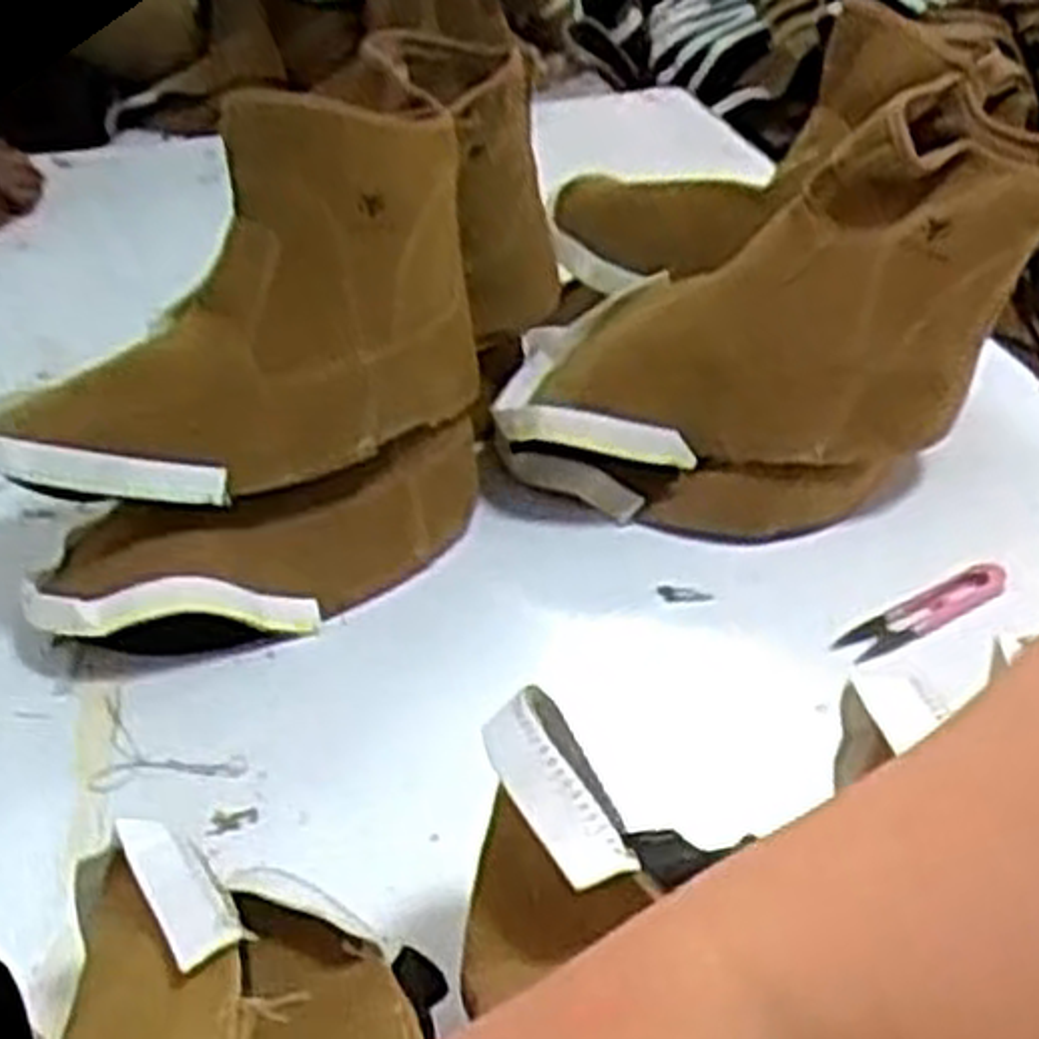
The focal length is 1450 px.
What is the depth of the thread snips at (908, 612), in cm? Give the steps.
Edges: (833, 650), (1001, 566)
Real span: about 9.0 cm
Span in pixels = sqrt((1001 - 833)^2 + (650 - 566)^2) = 188 px
Distance from the camera = focal length * real span / span in pixels = 1450 * 9.0 / 188 = 69.4 cm
